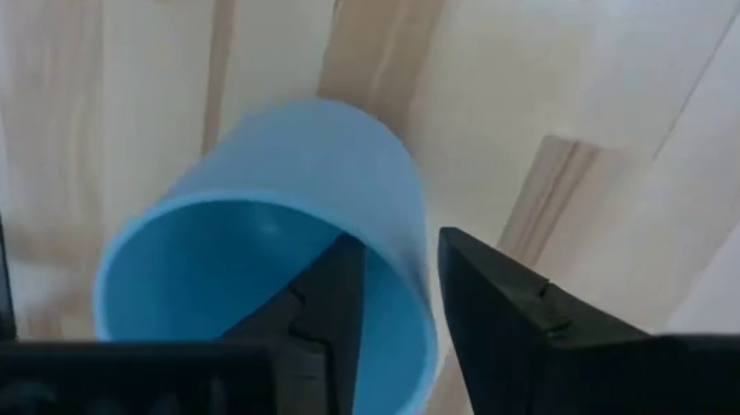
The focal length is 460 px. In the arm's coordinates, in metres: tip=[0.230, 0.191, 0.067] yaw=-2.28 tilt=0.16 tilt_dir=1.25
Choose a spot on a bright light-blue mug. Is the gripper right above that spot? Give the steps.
Bright light-blue mug: at (287, 193)
Going straight down, the gripper lands at: (400, 242)
Offset right in the image ≈ -0.021 m
Offset up in the image ≈ 0.020 m
Image right, in the arm's axes = (cos(yaw), sin(yaw)) = (cos(-2.28), sin(-2.28)) = (-0.651, -0.759)
Image up, in the arm's axes = (-sin(yaw), cos(yaw)) = (0.759, -0.651)
Move = offset right * image right + offset up * image up = -0.021 * (-0.651, -0.759) + 0.020 * (0.759, -0.651) = (0.029, 0.003) m
New position = tip + move = (0.230, 0.191) + (0.029, 0.003) = (0.259, 0.194) m
Length of the move = sqrt(0.029^2 + 0.003^2) = 0.029 m
Lined up (within 0.02 m)? 0.029 >= 0.02, so no
